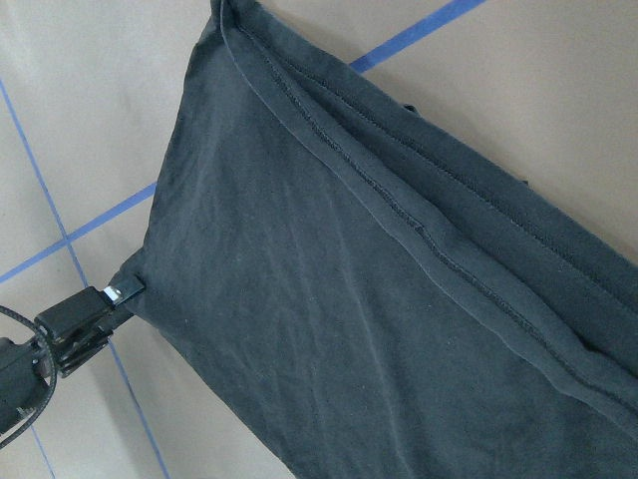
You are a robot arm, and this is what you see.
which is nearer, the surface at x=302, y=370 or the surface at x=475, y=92 The surface at x=475, y=92.
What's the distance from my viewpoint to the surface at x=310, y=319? About 390 millimeters.
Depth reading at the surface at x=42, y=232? About 612 millimeters.
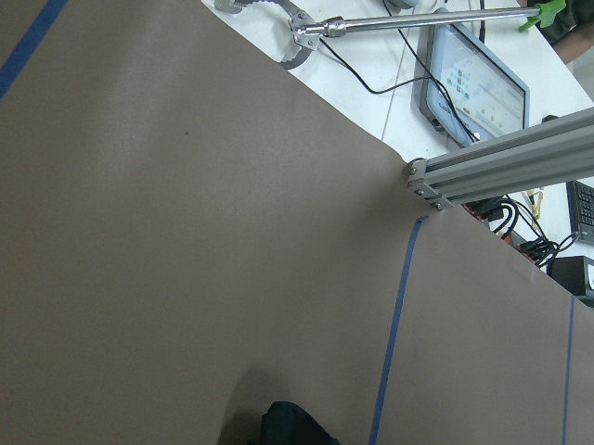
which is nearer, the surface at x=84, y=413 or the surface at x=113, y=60 The surface at x=84, y=413.
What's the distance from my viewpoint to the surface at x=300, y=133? About 418 millimeters.
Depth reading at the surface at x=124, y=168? About 315 millimeters.
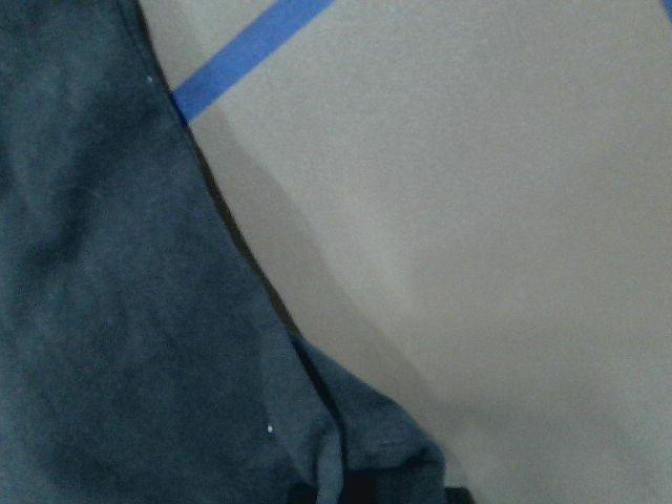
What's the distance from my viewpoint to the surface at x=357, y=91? About 141 millimeters.
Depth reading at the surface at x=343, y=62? About 140 millimeters.
